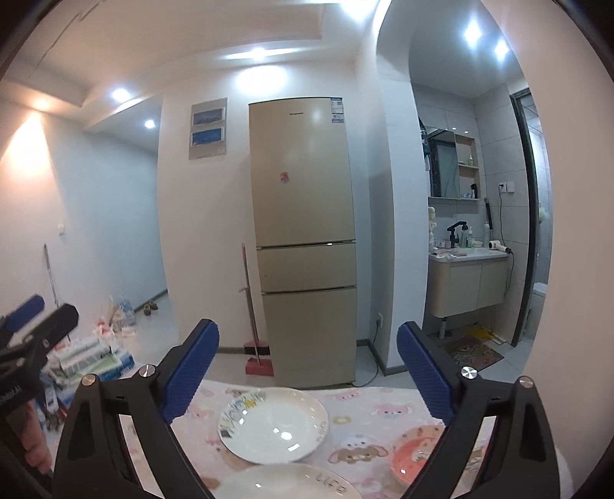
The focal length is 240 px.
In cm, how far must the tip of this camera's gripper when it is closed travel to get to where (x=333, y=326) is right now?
121.7

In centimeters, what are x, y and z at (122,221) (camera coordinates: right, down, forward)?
(-245.9, -46.8, 243.2)

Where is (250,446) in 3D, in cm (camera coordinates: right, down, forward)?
(-9.7, 33.3, 30.4)

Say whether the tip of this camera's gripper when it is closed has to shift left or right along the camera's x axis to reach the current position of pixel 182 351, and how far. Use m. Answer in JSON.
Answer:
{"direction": "left", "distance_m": 0.051}

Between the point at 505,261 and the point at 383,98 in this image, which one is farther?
the point at 505,261

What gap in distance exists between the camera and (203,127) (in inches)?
60.70

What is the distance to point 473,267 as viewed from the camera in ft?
4.344

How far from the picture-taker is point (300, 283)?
124.2cm

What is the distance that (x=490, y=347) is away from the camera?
1.445 m

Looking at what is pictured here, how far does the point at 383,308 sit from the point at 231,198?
133.4 cm

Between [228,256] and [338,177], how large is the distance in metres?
1.005

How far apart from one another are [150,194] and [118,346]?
3.421 metres

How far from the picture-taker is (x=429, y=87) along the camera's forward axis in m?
1.533

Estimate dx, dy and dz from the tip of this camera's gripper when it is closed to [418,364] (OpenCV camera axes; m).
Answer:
(0.046, 0.009, -0.045)

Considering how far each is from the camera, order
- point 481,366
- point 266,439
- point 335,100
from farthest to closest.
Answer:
point 481,366 > point 335,100 > point 266,439

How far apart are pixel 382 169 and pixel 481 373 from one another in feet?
5.300

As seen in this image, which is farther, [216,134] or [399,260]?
[216,134]

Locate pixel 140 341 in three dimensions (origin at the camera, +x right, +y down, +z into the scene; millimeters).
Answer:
(-1738, 890, 1912)

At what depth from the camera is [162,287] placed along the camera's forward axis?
11.150 feet

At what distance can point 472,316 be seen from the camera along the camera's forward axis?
1.850 m

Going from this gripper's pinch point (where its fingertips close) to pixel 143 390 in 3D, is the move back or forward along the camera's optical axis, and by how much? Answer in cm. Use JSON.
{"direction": "back", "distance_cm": 7.3}

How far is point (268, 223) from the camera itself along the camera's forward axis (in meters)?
1.189

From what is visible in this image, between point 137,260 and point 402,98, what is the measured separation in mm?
3588

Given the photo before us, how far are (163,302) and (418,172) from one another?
11.884ft

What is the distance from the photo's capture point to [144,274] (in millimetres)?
2924

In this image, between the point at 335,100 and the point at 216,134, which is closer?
the point at 335,100

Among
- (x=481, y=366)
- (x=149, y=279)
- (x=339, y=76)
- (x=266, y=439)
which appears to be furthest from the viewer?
(x=149, y=279)
